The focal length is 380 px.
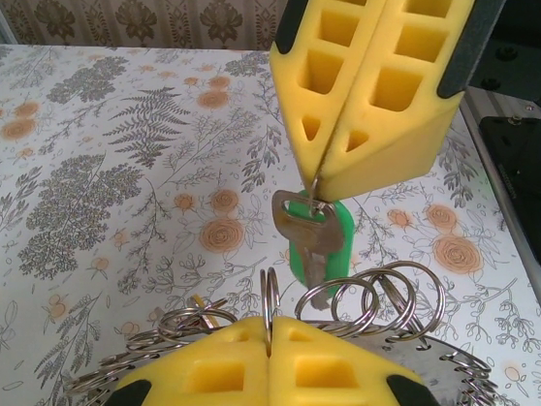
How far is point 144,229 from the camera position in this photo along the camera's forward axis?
1.124 feet

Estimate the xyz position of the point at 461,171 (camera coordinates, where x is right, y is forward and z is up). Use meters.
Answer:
(0.196, 0.389, 0.032)

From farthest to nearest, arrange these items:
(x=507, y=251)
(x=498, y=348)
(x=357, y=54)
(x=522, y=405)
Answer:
1. (x=507, y=251)
2. (x=498, y=348)
3. (x=522, y=405)
4. (x=357, y=54)

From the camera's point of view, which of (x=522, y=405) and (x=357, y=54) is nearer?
(x=357, y=54)

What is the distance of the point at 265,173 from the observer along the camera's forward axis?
39.0 cm

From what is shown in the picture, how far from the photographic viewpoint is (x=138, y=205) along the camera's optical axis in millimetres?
362

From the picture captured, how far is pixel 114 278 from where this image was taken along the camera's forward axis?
1.012ft

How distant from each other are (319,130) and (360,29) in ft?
0.089

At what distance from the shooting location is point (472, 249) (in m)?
0.326

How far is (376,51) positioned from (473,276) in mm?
274

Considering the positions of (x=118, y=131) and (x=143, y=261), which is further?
(x=118, y=131)

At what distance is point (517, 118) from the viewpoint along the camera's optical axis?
0.439 metres

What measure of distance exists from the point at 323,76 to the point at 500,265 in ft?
0.945

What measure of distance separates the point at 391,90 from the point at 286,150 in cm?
31.9

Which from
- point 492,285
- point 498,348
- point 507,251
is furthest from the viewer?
point 507,251

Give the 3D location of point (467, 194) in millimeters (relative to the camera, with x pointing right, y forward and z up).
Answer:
(191, 368, 9)

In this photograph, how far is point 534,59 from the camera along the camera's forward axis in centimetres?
12.5

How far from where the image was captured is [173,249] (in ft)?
1.075

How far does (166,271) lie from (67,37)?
546mm

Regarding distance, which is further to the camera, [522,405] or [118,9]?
[118,9]

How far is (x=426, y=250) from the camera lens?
325 millimetres

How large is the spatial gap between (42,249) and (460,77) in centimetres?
35.2

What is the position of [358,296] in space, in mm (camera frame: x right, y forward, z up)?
(68, 298, -73)
